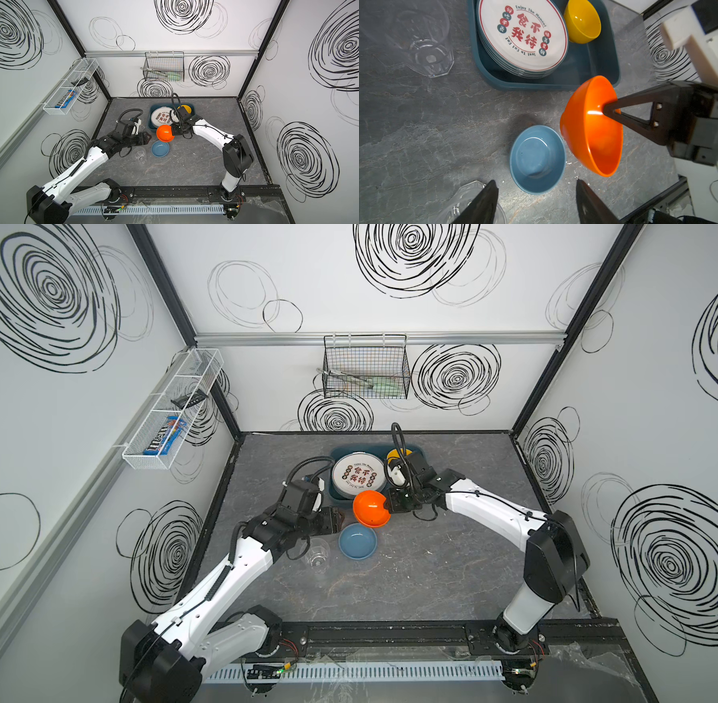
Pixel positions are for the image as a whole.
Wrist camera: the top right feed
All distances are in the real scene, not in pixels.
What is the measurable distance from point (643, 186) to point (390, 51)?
27.64 inches

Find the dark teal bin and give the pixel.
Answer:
(533, 87)

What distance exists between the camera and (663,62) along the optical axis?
58.6cm

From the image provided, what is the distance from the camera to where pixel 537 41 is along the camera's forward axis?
0.28 m

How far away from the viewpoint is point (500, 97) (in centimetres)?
26.4

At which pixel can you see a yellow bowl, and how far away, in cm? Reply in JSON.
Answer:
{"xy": [582, 21], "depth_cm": 35.7}

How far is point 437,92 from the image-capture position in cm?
21.9

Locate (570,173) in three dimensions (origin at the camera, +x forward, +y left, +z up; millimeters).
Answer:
(310, -84, -138)

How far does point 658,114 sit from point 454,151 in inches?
11.86

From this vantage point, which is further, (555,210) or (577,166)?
(577,166)

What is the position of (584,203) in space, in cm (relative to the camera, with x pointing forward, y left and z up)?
(7.8, -2.9, -5.2)

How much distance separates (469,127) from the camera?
0.761 ft

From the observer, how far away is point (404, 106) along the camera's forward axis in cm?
19.9

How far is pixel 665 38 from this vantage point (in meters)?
0.14

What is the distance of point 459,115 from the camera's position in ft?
0.75

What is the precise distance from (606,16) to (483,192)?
0.46 meters

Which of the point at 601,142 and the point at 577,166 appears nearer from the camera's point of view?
the point at 601,142

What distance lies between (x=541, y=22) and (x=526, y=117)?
8.41 inches

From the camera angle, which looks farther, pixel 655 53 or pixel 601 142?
pixel 655 53
